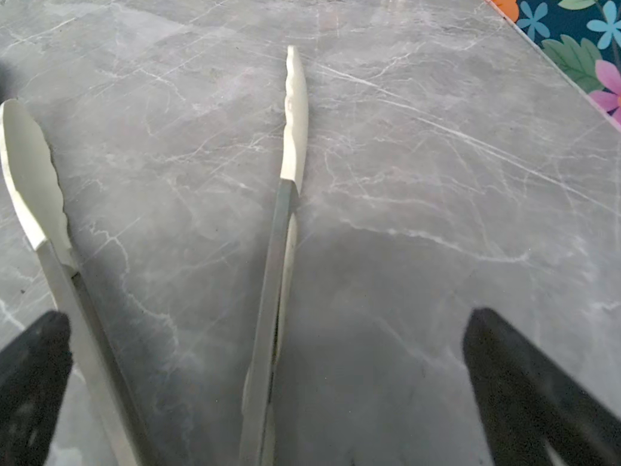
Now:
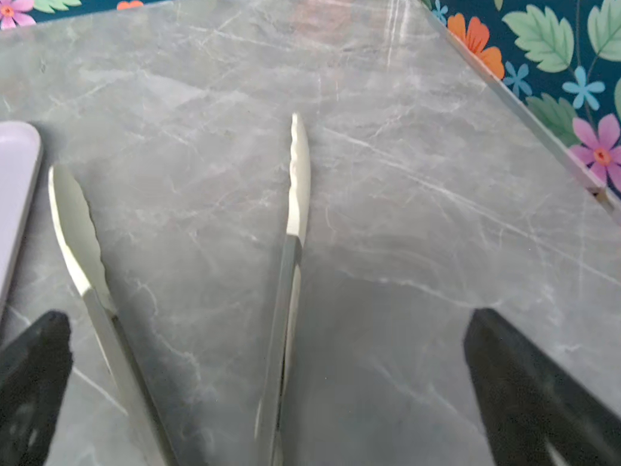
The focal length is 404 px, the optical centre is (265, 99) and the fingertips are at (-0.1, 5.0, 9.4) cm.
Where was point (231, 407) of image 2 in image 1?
[214, 375]
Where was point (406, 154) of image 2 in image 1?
[415, 95]
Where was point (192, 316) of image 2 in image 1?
[169, 273]
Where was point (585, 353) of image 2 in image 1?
out of view
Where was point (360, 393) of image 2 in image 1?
[364, 358]
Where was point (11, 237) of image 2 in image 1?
out of view
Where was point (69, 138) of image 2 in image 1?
[29, 76]
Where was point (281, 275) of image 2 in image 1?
[274, 226]
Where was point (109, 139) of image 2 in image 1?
[76, 77]
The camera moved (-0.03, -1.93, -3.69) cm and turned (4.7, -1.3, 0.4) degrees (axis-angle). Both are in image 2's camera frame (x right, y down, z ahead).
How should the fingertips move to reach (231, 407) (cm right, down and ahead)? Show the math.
In image 1: (214, 375)
Lens distortion: small, but non-square pixels can throw off triangulation
Estimated depth: about 18.5 cm
Right of the camera: about -1.6 cm
Down from the camera: about 13.3 cm
From the fingertips = (right, down, depth) - fingertips = (-1.6, 13.3, 18.5) - (-0.1, 5.0, 9.4) = (-1.5, 8.3, 9.1) cm
Between the fingers? no
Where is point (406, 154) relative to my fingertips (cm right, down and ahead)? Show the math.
In image 1: (415, 95)
Lens distortion: small, but non-square pixels can throw off triangulation
Estimated depth: about 28.3 cm
Right of the camera: about 9.8 cm
Down from the camera: about 3.6 cm
From the fingertips = (right, down, depth) - fingertips = (9.8, 3.6, 28.3) - (-0.1, 5.0, 9.4) = (9.9, -1.4, 18.9) cm
Between the fingers? no
